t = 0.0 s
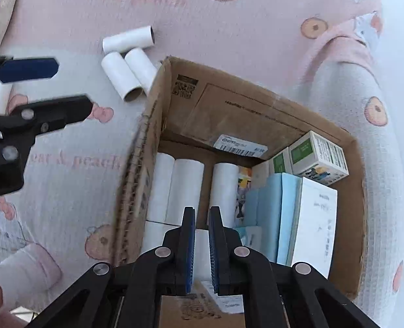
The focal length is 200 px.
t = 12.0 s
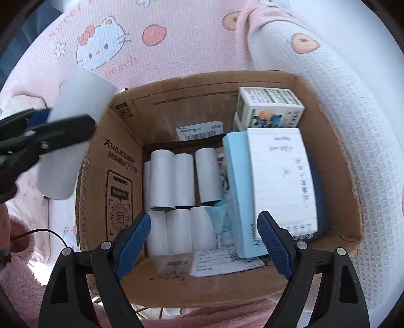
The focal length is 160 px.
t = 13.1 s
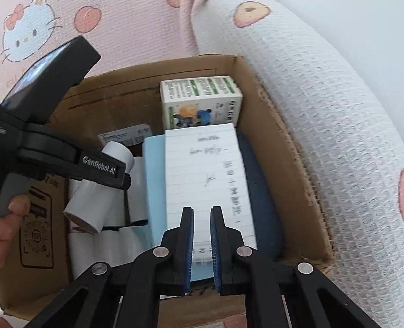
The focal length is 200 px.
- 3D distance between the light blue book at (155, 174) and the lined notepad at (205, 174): 50 millimeters
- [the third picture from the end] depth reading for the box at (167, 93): 176 millimeters
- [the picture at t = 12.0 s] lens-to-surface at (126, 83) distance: 388 millimeters
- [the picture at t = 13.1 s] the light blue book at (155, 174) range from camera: 194 millimeters
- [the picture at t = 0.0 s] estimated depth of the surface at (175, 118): 220 millimeters
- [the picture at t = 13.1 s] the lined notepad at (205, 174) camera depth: 185 millimeters
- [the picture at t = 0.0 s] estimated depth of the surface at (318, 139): 205 millimeters
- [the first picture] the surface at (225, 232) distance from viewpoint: 96 millimeters
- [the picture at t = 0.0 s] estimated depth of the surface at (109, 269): 65 millimeters
